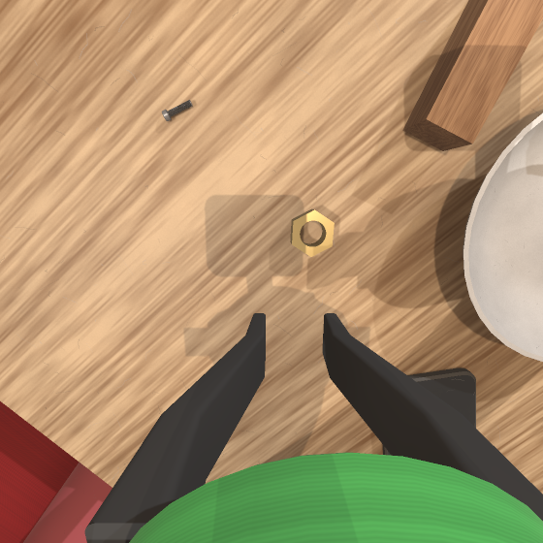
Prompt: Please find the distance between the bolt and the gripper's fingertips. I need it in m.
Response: 0.147 meters

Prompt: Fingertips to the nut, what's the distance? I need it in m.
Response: 0.073 meters

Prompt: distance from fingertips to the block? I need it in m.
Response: 0.163 meters

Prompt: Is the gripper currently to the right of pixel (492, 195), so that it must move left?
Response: No

